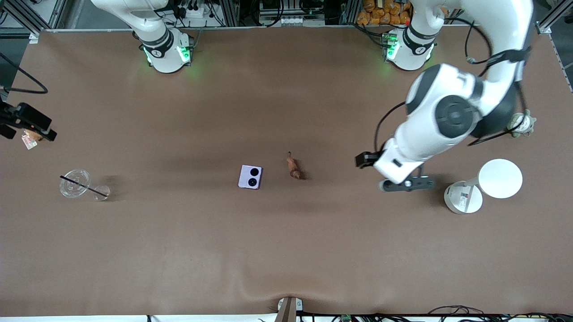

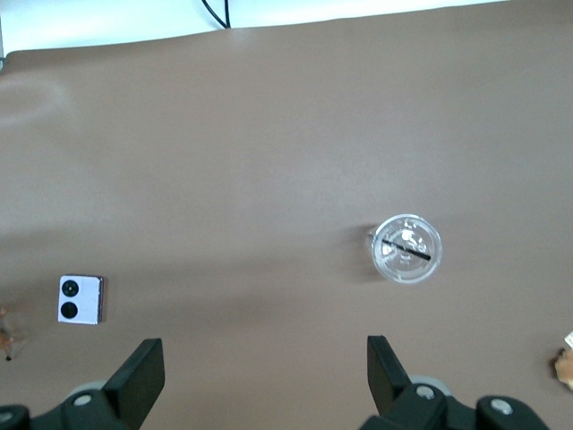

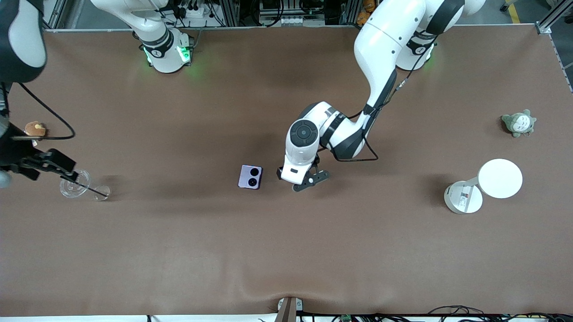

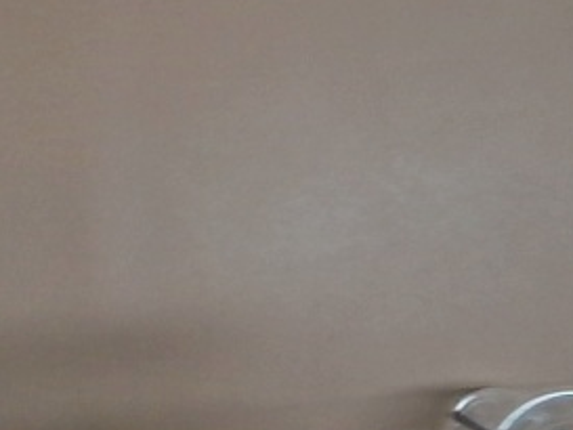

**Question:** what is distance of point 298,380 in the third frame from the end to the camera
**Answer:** 62.8 centimetres

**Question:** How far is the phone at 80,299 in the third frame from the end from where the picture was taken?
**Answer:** 62.6 centimetres

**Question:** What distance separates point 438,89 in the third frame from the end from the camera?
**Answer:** 62.2 centimetres

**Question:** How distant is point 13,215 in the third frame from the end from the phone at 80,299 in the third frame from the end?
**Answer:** 20.8 centimetres

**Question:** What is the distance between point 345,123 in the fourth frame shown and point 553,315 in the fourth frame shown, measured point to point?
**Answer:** 19.4 centimetres

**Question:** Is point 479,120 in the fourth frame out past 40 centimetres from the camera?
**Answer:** yes

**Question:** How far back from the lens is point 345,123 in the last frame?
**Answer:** 57.6 centimetres

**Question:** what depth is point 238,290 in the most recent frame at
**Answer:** 56.3 centimetres

